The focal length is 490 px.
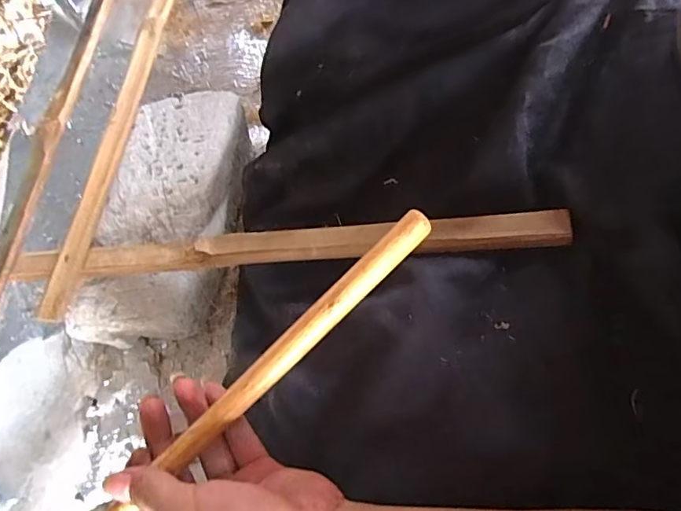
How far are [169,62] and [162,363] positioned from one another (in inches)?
13.54

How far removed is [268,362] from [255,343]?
11.1 cm

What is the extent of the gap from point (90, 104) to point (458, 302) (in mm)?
484

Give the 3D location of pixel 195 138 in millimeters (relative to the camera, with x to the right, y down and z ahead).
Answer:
(-132, -107, 455)

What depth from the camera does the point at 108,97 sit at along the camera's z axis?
577mm

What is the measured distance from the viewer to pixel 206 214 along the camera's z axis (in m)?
0.442

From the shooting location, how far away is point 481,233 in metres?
0.348

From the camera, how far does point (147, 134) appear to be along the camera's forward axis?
1.509ft

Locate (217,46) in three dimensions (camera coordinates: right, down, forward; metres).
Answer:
(-0.144, -0.245, 0.583)

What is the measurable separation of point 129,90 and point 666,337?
48.1 cm

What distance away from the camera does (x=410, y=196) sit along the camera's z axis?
400 mm

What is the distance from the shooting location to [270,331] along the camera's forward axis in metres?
0.384

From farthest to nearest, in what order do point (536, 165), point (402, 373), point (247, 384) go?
point (536, 165), point (402, 373), point (247, 384)

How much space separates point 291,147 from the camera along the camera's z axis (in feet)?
1.394

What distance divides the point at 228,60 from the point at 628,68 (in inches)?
16.62

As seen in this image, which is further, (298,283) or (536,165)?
(298,283)

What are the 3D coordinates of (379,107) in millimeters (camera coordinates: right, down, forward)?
(31, -115, 383)

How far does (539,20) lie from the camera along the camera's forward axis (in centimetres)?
34.9

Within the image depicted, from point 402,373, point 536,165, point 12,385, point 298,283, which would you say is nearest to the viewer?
point 402,373

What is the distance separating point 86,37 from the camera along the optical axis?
1.660ft

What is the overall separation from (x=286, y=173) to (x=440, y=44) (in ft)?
0.534

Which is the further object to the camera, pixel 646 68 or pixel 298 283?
pixel 298 283

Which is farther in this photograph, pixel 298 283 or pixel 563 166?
pixel 298 283
